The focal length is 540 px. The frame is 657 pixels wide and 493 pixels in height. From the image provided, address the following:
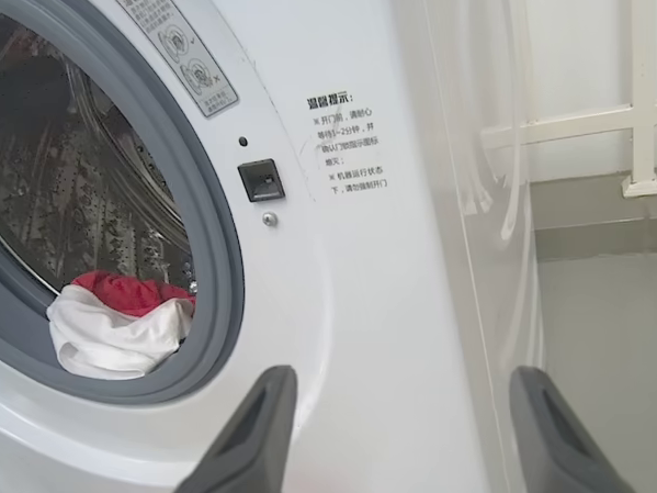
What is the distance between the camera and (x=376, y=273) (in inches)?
10.89

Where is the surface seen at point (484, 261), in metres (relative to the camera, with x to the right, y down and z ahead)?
(0.103, 0.010, 0.348)

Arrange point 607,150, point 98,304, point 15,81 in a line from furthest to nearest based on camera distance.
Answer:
point 607,150 > point 15,81 > point 98,304

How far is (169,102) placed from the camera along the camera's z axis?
11.78 inches

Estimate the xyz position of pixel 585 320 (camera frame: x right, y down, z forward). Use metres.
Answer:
(0.409, 0.117, 0.810)

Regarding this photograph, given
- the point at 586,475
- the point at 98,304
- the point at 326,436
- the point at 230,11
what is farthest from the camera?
the point at 98,304

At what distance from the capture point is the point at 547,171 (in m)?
1.02

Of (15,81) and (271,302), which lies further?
(15,81)

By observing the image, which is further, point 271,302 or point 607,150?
point 607,150

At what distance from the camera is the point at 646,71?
86.0 centimetres

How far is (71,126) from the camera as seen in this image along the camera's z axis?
66.4 centimetres

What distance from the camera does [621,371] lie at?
2.255 ft

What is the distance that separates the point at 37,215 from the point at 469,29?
47.6 centimetres

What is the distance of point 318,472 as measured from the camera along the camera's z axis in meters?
0.37

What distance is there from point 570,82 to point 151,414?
0.86 meters

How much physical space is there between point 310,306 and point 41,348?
0.935 ft

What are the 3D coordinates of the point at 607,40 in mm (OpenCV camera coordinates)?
(469, -348, 886)

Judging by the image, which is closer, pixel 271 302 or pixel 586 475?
pixel 586 475

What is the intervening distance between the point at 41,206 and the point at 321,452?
43.4cm

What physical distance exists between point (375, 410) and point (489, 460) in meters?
0.08

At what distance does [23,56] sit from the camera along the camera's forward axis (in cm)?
58.7

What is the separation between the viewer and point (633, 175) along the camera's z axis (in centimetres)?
93.6

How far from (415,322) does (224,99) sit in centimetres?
15.0
